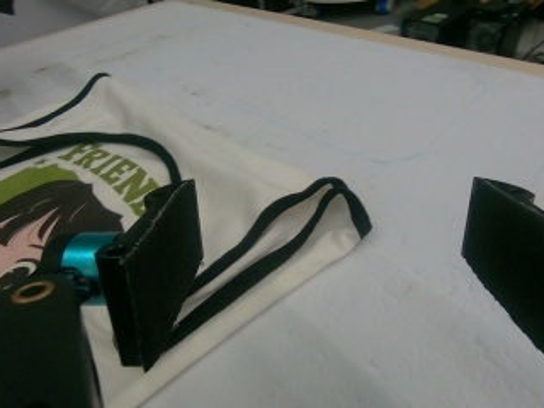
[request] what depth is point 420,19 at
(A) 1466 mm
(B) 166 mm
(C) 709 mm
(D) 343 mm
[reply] A
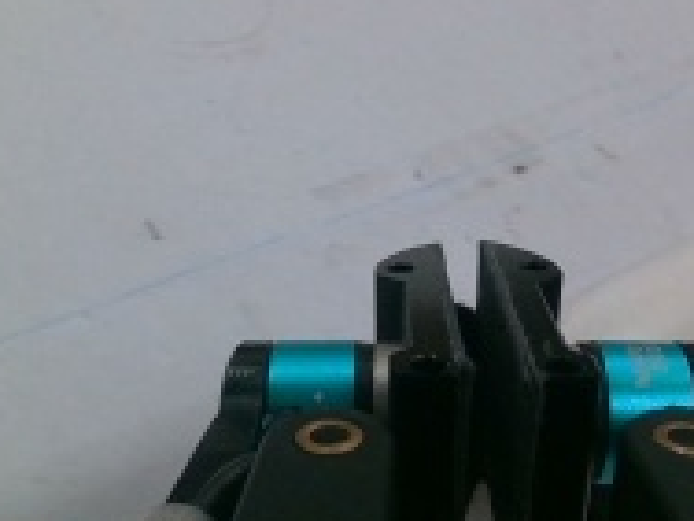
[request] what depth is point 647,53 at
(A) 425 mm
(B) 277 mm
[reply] B
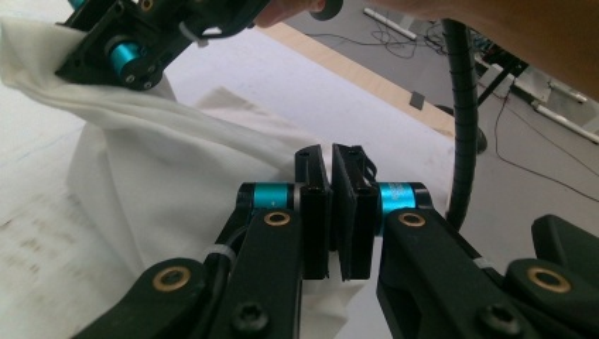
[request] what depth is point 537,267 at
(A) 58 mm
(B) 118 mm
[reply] A
